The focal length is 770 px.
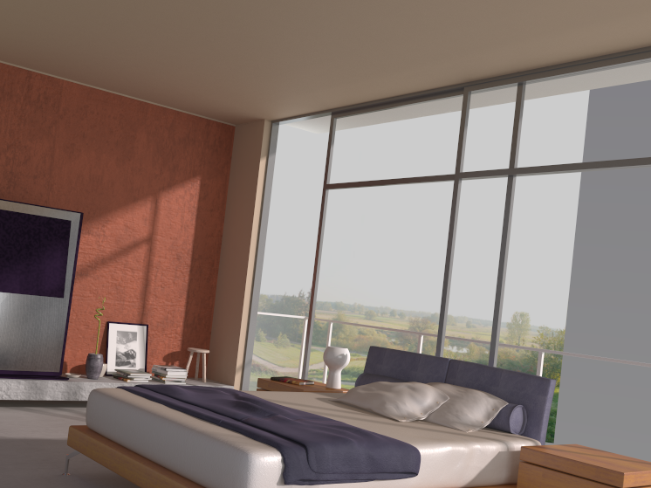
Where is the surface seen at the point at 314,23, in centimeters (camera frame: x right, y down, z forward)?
(-8, -152, 539)

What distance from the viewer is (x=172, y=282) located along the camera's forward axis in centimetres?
833

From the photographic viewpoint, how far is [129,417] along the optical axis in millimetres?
4240

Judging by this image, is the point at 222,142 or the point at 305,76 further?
the point at 222,142

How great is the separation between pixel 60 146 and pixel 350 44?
131 inches

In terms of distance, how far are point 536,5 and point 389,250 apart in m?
20.6

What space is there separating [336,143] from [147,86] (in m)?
18.2

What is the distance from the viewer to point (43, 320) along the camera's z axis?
6.96 metres

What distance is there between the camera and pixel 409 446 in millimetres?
3994

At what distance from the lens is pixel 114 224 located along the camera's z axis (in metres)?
7.89

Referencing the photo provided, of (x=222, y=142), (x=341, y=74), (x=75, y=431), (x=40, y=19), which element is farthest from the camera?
(x=222, y=142)

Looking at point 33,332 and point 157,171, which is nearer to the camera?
point 33,332

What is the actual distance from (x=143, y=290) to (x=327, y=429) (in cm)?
459

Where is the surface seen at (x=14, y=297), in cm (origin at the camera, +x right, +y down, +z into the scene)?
(-279, 48, 681)

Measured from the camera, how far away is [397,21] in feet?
17.1

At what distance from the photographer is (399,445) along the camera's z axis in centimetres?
395

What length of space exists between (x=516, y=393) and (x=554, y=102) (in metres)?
22.2

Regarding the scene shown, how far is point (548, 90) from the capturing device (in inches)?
251

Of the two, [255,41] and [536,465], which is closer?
[536,465]

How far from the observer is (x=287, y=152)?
25.5m

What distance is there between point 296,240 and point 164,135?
1708 centimetres

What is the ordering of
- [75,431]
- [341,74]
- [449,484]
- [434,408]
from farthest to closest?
[341,74], [434,408], [75,431], [449,484]

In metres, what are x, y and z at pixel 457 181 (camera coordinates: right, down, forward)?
(1.06, -0.50, 6.31)
